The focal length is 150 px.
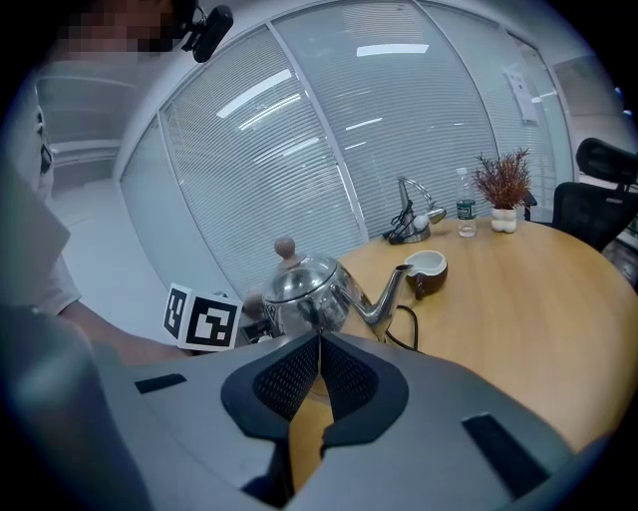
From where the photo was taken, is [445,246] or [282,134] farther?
[282,134]

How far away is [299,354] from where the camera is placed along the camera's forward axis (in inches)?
3.14

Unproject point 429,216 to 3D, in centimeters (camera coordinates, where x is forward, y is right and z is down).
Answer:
(44.1, 37.3, -13.7)

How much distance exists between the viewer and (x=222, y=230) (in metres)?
0.91

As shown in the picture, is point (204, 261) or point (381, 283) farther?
point (204, 261)

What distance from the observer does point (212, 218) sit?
0.88 meters

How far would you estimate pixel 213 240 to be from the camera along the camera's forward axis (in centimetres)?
94.7

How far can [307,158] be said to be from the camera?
0.71 meters

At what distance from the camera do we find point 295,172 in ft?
2.43

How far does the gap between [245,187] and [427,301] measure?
980 millimetres

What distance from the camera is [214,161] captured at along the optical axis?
2.419 ft

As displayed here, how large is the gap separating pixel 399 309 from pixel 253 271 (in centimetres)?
95.8

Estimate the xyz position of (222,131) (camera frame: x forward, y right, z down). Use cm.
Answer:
(66.3, -58.7, -75.7)

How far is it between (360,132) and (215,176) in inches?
34.62

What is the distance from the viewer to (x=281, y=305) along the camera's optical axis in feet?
0.44

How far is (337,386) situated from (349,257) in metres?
0.57

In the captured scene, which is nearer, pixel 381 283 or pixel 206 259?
pixel 381 283

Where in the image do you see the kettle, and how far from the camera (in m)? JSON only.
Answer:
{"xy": [305, 290], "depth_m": 0.135}
